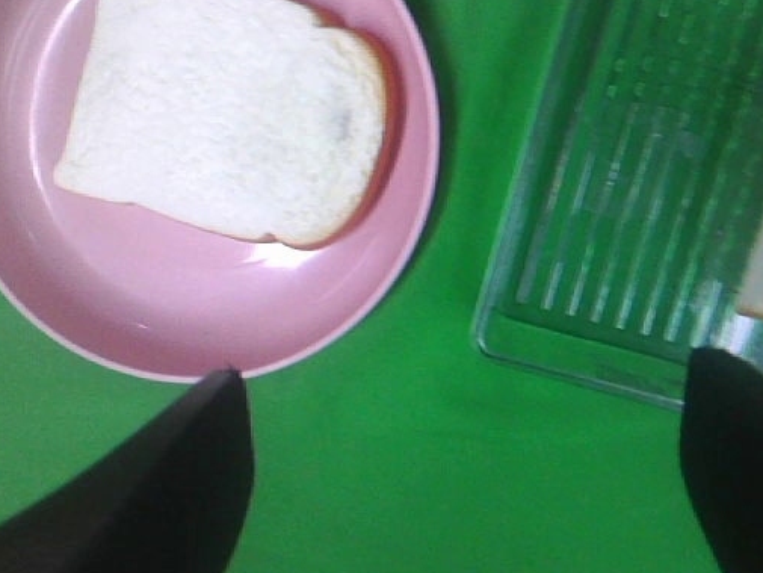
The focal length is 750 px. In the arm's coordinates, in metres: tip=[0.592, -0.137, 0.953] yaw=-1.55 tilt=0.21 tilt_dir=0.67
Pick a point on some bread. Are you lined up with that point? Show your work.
Bread: pixel (228, 115)
Spot straight below the gripper: (504, 190)
Error right in the image ~ -0.114 m
Error up in the image ~ 0.033 m
Image right, in the arm's axes = (cos(yaw), sin(yaw)) = (cos(-1.55), sin(-1.55)) = (0.021, -1.000)
Image up, in the arm's axes = (-sin(yaw), cos(yaw)) = (1.000, 0.021)
Move = error right * image right + error up * image up = -0.114 * (0.021, -1.000) + 0.033 * (1.000, 0.021) = (0.031, 0.115) m
New position = tip + move = (0.592, -0.137) + (0.031, 0.115) = (0.623, -0.022) m
Length of the move = sqrt(0.031**2 + 0.115**2) = 0.119 m
Lined up (within 0.02 m)? 0.119 >= 0.02, so no
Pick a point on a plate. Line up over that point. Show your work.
Plate: pixel (151, 297)
Spot straight below the gripper: (504, 190)
Error right in the image ~ -0.161 m
Error up in the image ~ -0.052 m
Image right, in the arm's axes = (cos(yaw), sin(yaw)) = (cos(-1.55), sin(-1.55)) = (0.021, -1.000)
Image up, in the arm's axes = (-sin(yaw), cos(yaw)) = (1.000, 0.021)
Move = error right * image right + error up * image up = -0.161 * (0.021, -1.000) + (-0.052) * (1.000, 0.021) = (-0.055, 0.160) m
New position = tip + move = (0.592, -0.137) + (-0.055, 0.160) = (0.537, 0.023) m
Length of the move = sqrt((-0.055)**2 + 0.160**2) = 0.169 m
Lined up before the move (within 0.02 m)? 0.169 >= 0.02, so no
